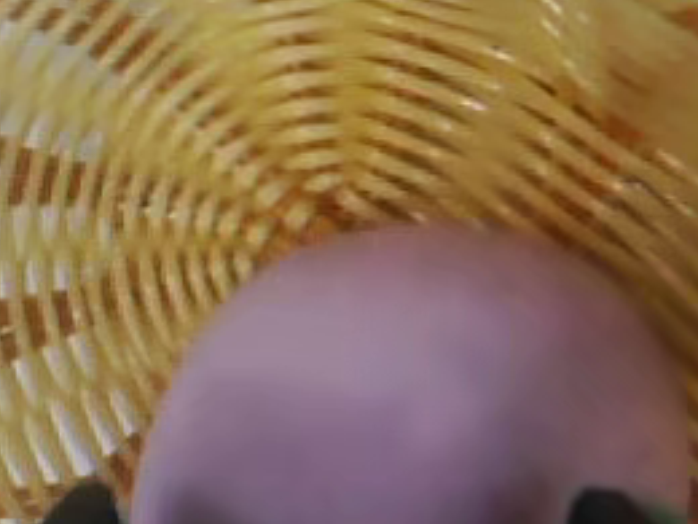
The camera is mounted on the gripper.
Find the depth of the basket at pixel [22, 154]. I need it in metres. 0.168 metres
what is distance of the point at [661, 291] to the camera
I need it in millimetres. 152 millimetres
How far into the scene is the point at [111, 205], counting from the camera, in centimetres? 17.2 centimetres
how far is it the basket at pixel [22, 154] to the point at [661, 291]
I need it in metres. 0.078 metres
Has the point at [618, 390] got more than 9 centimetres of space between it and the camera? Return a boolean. True
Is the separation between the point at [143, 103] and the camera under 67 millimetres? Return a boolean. False
